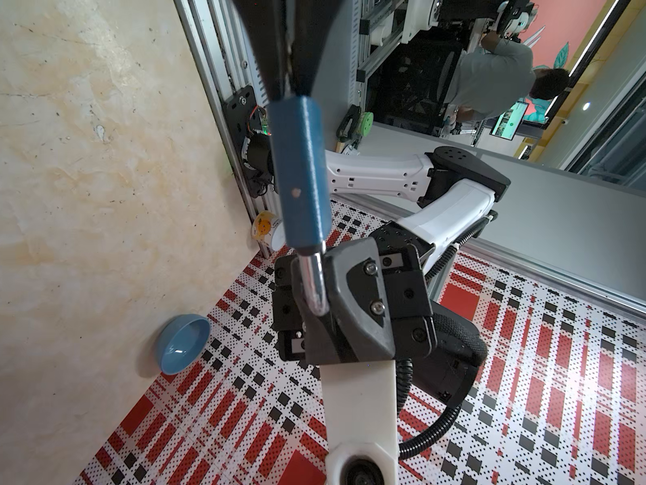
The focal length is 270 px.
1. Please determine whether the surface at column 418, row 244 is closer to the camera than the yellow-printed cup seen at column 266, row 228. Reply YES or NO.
YES.
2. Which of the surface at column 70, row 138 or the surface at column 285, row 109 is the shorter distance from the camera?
Closer: the surface at column 285, row 109
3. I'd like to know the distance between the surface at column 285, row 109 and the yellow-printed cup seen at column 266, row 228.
Roughly 0.555 metres.
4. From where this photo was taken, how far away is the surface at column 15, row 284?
Its depth is about 0.264 metres.
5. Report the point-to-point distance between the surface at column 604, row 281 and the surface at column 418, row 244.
approx 0.672 metres
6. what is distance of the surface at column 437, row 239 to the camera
Somewhere near 0.328 metres.
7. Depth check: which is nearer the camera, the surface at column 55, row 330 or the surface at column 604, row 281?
Looks like the surface at column 55, row 330.
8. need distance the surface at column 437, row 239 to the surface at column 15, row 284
Estimated: 0.476 metres.
